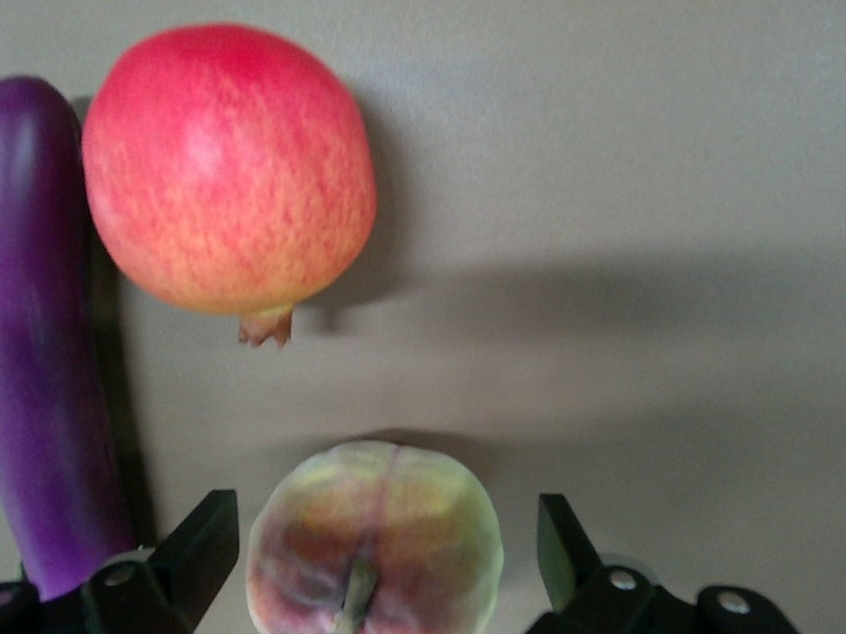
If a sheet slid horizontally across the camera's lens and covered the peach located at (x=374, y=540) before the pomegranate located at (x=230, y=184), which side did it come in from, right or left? right
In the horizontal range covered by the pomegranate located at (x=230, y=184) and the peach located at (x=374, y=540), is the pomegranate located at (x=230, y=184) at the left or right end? left
